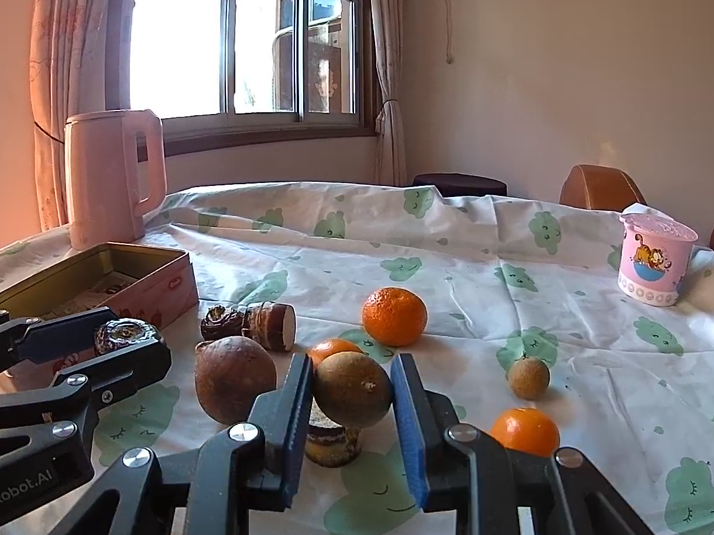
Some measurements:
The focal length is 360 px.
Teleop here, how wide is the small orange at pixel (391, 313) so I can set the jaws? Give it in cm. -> about 4.6 centimetres
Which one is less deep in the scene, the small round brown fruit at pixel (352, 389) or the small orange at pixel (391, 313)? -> the small round brown fruit
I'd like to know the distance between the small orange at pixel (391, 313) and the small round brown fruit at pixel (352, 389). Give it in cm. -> about 14.0 centimetres
